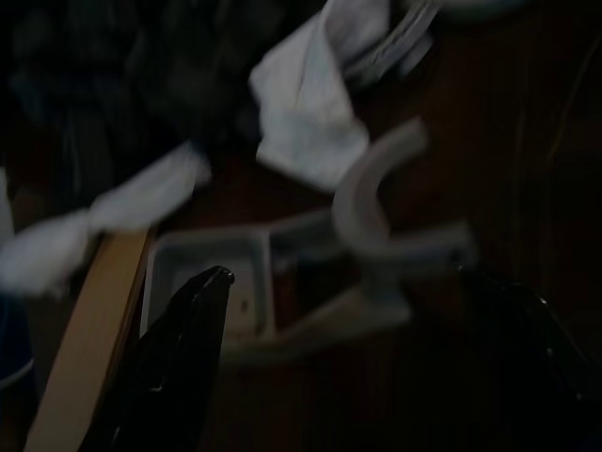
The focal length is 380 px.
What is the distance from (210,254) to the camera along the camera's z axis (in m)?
0.168

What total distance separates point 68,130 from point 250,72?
0.124 meters

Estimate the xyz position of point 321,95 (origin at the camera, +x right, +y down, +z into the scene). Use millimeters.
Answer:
(7, -56, 170)

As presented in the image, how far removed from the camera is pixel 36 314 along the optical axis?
232 mm

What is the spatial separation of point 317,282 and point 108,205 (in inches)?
5.50

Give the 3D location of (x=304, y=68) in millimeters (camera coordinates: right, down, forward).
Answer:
(0, -70, 174)

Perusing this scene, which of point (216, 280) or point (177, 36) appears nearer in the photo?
point (216, 280)

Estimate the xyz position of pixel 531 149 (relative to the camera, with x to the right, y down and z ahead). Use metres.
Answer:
(0.088, -0.028, 0.147)

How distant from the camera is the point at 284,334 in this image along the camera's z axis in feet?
0.454

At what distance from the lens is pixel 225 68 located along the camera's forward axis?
0.646 feet

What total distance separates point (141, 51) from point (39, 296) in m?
0.163

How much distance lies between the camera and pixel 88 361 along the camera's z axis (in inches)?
7.40

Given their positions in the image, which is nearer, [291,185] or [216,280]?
[216,280]

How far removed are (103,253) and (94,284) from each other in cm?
1.9

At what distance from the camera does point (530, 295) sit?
8.0 centimetres

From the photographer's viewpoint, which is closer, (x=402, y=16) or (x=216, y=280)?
(x=216, y=280)

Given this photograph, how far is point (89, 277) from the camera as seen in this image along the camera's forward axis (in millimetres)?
218

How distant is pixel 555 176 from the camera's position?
0.139 metres

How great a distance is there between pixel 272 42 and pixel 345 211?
0.125m

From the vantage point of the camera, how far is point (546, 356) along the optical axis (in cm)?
6.8

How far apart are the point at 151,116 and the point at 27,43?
80 millimetres
